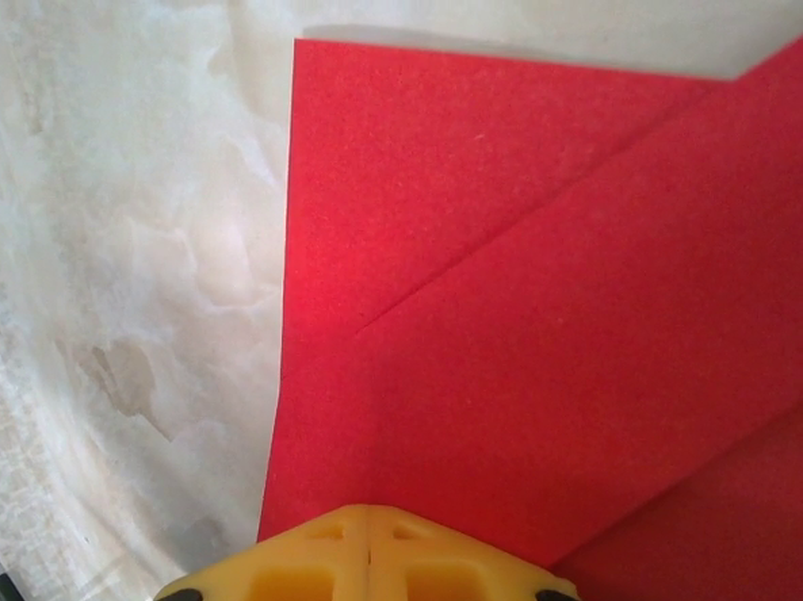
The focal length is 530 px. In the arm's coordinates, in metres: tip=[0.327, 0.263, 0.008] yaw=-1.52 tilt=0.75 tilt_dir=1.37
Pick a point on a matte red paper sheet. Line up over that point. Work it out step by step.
Matte red paper sheet: at (542, 345)
Spot straight below the gripper: (373, 531)
Gap right in the image: about 0.028 m
Gap up in the image: about 0.041 m
Image right, in the arm's axes = (cos(yaw), sin(yaw)) = (cos(-1.52), sin(-1.52)) = (0.051, -0.999)
Image up, in the arm's axes = (-sin(yaw), cos(yaw)) = (0.999, 0.051)
Move = gap right * image right + gap up * image up = 0.028 * (0.051, -0.999) + 0.041 * (0.999, 0.051) = (0.042, -0.026) m
Goal = tip + move = (0.327, 0.263) + (0.042, -0.026) = (0.369, 0.237) m
Length of the move = sqrt(0.042^2 + (-0.026)^2) = 0.049 m
Lined up before moving (within 0.02 m)? 0.049 >= 0.02, so no
